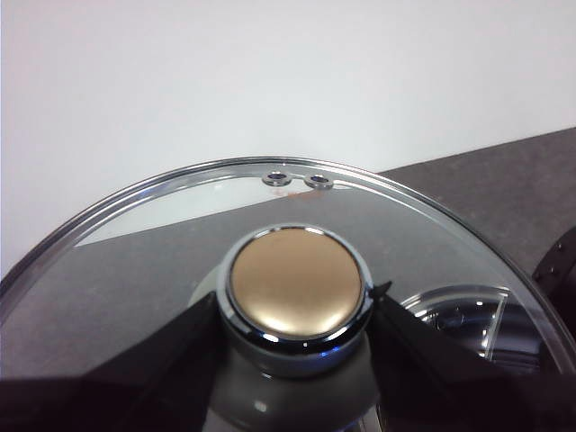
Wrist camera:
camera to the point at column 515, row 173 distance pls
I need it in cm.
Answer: 82cm
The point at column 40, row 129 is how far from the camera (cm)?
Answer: 70cm
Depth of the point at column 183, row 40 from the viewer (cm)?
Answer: 67cm
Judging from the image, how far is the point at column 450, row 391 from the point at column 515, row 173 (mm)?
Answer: 862mm
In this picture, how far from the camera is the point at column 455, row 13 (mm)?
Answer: 739mm
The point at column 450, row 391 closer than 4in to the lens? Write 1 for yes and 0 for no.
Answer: 1
